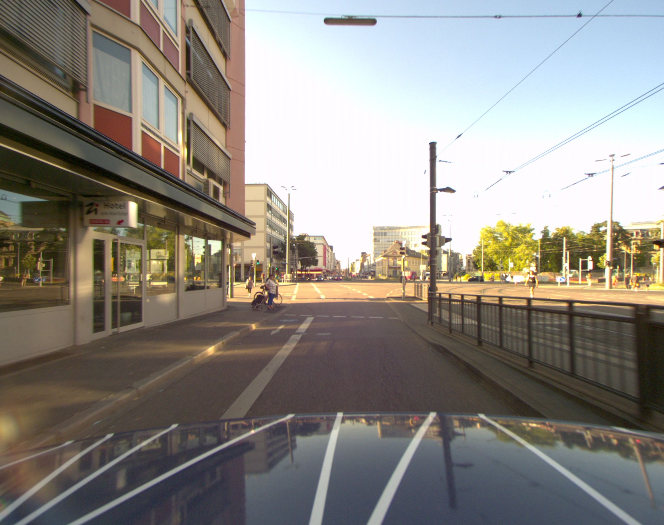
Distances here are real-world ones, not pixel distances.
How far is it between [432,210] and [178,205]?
327 inches

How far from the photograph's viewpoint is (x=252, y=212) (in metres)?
55.9

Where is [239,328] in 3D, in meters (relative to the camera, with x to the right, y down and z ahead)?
(-2.77, 1.99, 8.29)

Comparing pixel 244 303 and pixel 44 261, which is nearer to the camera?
pixel 44 261

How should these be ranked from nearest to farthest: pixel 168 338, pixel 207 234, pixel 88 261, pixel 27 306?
pixel 27 306 → pixel 88 261 → pixel 168 338 → pixel 207 234

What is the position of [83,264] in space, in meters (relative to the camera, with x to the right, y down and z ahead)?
(-4.95, 0.04, 5.66)

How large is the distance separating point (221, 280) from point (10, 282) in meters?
9.83

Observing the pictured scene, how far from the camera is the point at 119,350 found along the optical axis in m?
5.79

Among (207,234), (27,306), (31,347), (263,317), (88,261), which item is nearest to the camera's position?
(31,347)

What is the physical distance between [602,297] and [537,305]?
13259 millimetres

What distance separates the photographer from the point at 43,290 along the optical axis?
530cm

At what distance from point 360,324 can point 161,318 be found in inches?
237

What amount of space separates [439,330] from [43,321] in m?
8.13

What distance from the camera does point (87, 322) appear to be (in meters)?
5.75

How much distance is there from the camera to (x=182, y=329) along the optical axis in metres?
8.05

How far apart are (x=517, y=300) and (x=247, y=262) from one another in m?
48.0

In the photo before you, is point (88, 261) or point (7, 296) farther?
point (88, 261)

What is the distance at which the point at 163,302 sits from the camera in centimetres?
817

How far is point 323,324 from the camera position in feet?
31.5

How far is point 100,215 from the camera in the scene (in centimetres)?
548

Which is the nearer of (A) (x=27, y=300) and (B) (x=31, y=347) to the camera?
(B) (x=31, y=347)

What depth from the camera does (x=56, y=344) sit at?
16.9 ft

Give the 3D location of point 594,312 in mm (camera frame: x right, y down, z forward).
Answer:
(11745, 2250, 11810)
